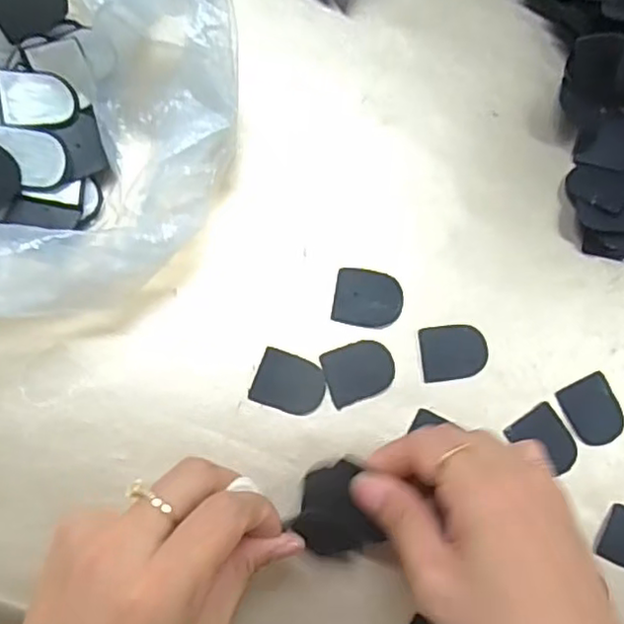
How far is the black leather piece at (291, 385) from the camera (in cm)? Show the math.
Opposite edges: (255, 372), (325, 396)
Real span ≈ 3.5 cm
Span in pixels = √((325 − 255)² + (396 − 372)²) = 74 px
Focal length ≈ 650 px
Depth = focal length × real span / span in pixels = 650 × 3.5 / 74 = 30.7 cm
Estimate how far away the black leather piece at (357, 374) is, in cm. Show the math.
Opposite edges: (326, 382), (392, 358)
Real span ≈ 3.5 cm
Span in pixels = √((392 − 326)² + (382 − 358)²) = 70 px
Depth = focal length × real span / span in pixels = 650 × 3.5 / 70 = 32.5 cm
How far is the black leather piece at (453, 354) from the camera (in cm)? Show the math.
Opposite edges: (419, 353), (488, 353)
Real span ≈ 3.4 cm
Span in pixels = 488 − 419 = 69 px
Depth = focal length × real span / span in pixels = 650 × 3.4 / 69 = 32.0 cm
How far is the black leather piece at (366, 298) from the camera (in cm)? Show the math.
Opposite edges: (333, 298), (403, 298)
Real span ≈ 3.5 cm
Span in pixels = 403 − 333 = 70 px
Depth = focal length × real span / span in pixels = 650 × 3.5 / 70 = 32.5 cm
